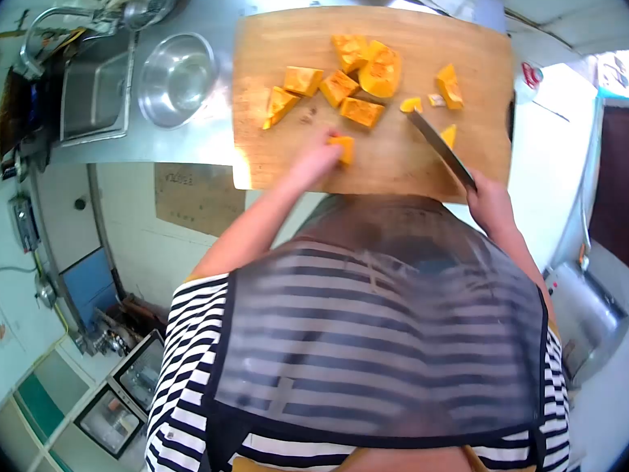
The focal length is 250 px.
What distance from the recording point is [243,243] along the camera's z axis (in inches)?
12.27

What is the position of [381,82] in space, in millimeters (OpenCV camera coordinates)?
(113, -255, 352)

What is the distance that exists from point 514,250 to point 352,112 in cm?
34.3

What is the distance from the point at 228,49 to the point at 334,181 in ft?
1.277

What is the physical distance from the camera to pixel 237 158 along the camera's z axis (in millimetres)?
508

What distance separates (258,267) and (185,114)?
507 millimetres

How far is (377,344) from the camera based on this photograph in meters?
0.151

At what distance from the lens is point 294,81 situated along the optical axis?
39.4 centimetres

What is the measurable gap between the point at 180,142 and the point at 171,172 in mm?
1077

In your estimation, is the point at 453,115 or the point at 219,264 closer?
the point at 219,264

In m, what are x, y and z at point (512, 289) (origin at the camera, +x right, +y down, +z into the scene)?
(0.184, 0.052, 0.176)

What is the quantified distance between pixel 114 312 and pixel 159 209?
3.809ft

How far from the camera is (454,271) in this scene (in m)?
0.198

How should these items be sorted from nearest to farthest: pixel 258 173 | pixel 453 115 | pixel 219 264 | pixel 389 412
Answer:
pixel 389 412, pixel 219 264, pixel 453 115, pixel 258 173

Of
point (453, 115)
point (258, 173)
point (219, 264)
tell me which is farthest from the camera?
point (258, 173)

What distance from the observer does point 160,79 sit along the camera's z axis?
0.434 meters

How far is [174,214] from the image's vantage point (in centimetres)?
156.7

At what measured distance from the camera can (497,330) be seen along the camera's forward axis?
0.491ft

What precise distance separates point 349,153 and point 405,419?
399mm

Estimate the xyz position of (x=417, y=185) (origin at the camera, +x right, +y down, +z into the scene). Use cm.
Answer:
(20.3, -9.7, 45.6)

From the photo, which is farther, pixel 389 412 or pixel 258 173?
pixel 258 173

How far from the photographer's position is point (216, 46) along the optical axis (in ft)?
1.359

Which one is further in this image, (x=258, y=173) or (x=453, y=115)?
(x=258, y=173)
